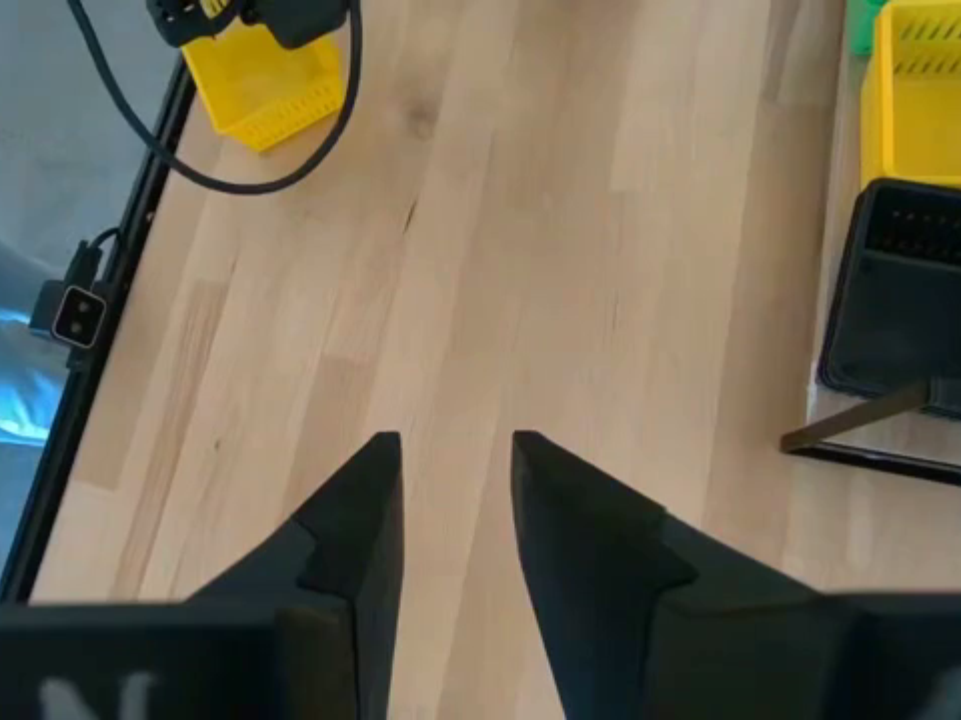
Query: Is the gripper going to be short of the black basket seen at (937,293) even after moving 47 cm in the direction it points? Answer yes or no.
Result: No
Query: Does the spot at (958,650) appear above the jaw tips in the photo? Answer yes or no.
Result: No.
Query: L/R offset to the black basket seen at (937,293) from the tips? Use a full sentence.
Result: Lining my fingers up with the black basket seen at (937,293) takes a sideways move of 29.9 cm to the right.
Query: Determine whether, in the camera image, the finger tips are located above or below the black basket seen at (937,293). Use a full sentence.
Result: In the camera image, the finger tips are below the black basket seen at (937,293).
